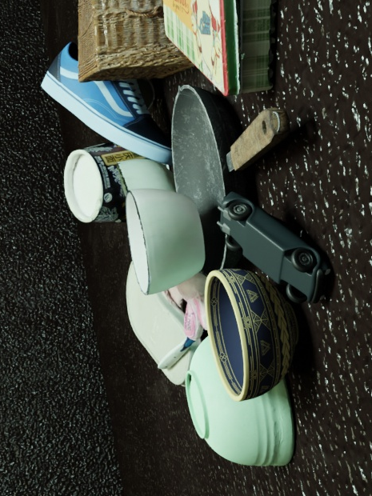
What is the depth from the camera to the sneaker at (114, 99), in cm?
98.1
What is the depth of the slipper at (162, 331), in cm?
103.4
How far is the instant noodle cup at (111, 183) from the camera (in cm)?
105.7
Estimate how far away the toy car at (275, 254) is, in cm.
57.6
